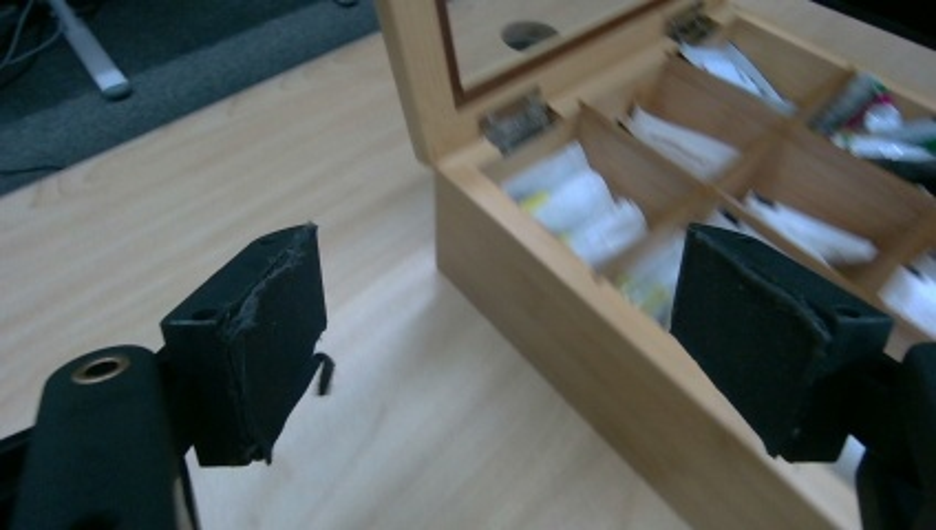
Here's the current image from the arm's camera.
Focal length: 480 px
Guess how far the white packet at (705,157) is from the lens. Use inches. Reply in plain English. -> The white packet at (705,157) has a depth from the camera of 9.5 inches.
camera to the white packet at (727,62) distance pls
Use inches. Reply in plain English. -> By my estimate, the white packet at (727,62) is 10.7 inches from the camera.
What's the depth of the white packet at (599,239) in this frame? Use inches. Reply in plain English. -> The image puts the white packet at (599,239) at a depth of 8.5 inches.
